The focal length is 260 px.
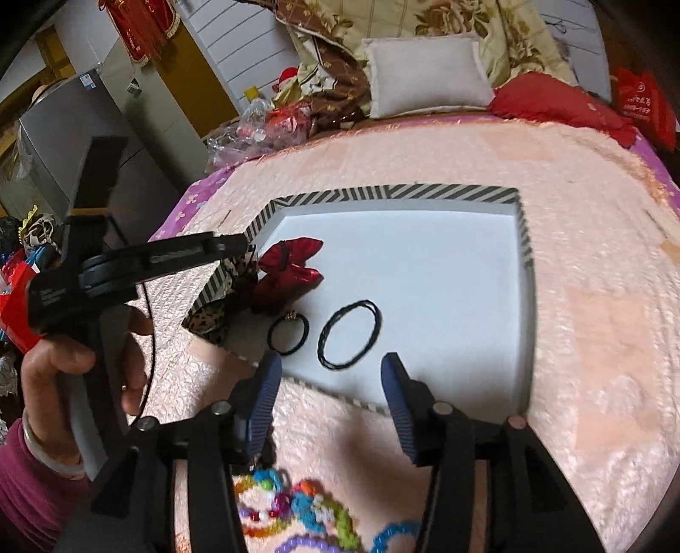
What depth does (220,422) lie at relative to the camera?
0.229ft

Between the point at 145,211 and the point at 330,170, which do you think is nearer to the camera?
the point at 330,170

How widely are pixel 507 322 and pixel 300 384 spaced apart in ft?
0.569

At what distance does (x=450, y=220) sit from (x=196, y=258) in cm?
24.3

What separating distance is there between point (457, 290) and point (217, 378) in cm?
24.7

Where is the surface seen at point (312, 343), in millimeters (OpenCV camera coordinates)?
(-14, 47, 226)

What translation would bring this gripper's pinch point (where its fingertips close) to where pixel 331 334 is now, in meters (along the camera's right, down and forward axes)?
(0.002, 0.002, 0.094)

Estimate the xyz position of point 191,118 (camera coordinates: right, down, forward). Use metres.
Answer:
(-0.768, -0.968, 1.071)

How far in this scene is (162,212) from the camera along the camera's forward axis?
4.017 ft

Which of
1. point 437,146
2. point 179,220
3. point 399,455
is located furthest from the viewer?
point 179,220

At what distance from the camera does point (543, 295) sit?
16.2cm

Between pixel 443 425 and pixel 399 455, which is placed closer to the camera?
pixel 443 425

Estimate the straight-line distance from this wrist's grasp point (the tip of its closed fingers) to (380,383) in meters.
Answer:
0.070

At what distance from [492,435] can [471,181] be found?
0.322m

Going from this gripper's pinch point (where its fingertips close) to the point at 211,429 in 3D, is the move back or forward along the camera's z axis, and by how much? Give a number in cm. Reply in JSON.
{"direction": "back", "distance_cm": 6.3}

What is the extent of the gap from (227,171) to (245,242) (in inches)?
27.31

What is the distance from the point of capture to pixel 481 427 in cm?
6.8

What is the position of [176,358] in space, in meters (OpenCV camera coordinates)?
(-0.199, 0.088, 0.290)

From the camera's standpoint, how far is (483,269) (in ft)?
0.658

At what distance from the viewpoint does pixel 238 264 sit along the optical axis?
0.975ft

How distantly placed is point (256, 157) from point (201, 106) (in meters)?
0.781

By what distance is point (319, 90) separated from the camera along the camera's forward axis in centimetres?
69.1

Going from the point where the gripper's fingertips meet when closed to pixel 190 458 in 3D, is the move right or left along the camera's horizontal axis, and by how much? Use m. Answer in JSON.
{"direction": "left", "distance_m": 0.039}

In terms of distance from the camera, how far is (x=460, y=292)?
0.197 meters

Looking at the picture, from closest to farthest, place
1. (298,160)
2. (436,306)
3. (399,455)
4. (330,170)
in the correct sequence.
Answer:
(399,455)
(436,306)
(330,170)
(298,160)

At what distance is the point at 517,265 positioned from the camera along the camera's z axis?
18.6 cm
